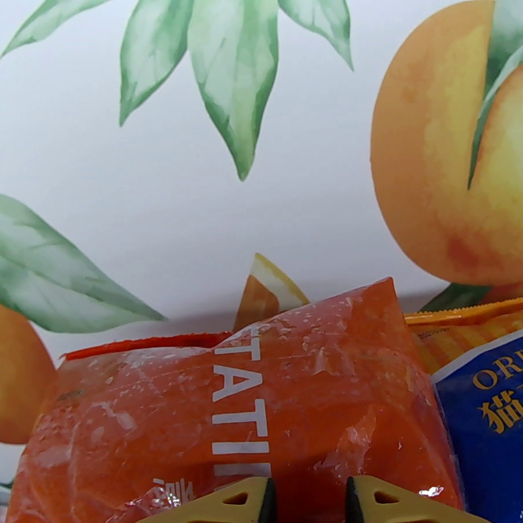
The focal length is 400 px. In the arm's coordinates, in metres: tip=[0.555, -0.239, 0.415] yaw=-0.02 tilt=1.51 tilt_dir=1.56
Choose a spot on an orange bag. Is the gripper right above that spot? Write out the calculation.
Orange bag: at (179, 416)
Going straight down, the gripper lands at: (288, 486)
Error right in the picture ~ -0.033 m
Error up in the picture ~ 0.023 m
Picture right, in the arm's axes = (cos(yaw), sin(yaw)) = (cos(-0.02), sin(-0.02)) = (1.000, -0.020)
Picture up, in the arm's axes = (-sin(yaw), cos(yaw)) = (0.020, 1.000)
Move = error right * picture right + error up * picture up = -0.033 * (1.000, -0.020) + 0.023 * (0.020, 1.000) = (-0.033, 0.024) m
Goal = tip + move = (0.555, -0.239) + (-0.033, 0.024) = (0.522, -0.215) m
Length of the move = sqrt((-0.033)**2 + 0.024**2) = 0.041 m
Lined up (within 0.02 m)? 0.041 >= 0.02, so no
